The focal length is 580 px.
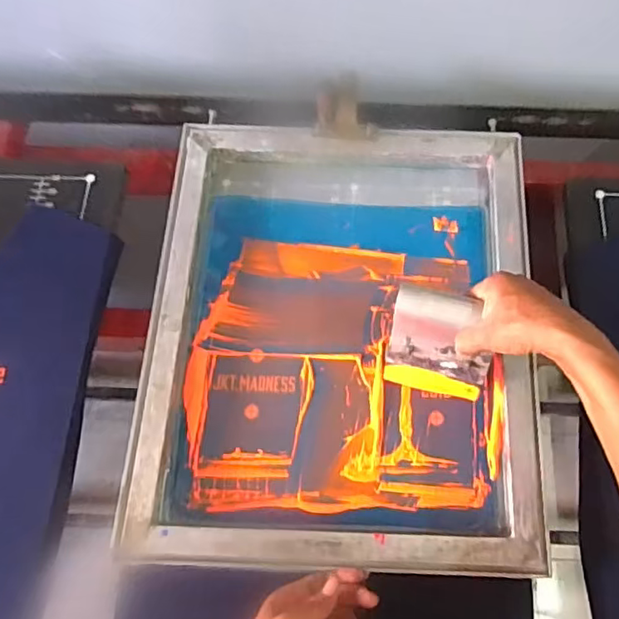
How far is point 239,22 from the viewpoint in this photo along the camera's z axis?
0.877 metres

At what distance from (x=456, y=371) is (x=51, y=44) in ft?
2.298

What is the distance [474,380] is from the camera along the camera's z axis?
1.848ft

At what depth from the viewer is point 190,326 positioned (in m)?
0.670

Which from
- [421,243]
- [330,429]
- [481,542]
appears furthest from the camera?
[421,243]

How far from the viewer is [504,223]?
662 mm

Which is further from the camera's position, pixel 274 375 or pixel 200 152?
pixel 200 152

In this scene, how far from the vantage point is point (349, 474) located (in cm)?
58.3

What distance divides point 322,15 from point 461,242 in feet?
1.379

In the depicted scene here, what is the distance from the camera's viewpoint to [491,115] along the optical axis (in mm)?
743

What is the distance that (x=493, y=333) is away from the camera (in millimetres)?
487

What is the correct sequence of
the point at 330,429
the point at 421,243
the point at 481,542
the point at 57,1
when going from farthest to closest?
the point at 57,1
the point at 421,243
the point at 330,429
the point at 481,542

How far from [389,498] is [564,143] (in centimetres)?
70.0

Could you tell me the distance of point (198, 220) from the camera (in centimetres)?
70.9

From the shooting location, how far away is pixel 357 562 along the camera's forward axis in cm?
52.3

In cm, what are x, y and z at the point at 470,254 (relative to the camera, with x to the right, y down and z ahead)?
(19.3, -6.4, 68.3)

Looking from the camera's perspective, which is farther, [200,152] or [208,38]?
[208,38]

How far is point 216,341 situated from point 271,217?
0.167m

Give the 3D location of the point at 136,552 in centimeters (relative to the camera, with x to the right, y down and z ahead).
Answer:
(-16.1, 23.0, 54.4)

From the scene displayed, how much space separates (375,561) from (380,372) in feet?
0.639

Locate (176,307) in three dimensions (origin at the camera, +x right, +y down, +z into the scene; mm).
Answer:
(-143, 1, 651)

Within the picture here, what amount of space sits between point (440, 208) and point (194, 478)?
0.420 meters

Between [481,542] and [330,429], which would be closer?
[481,542]
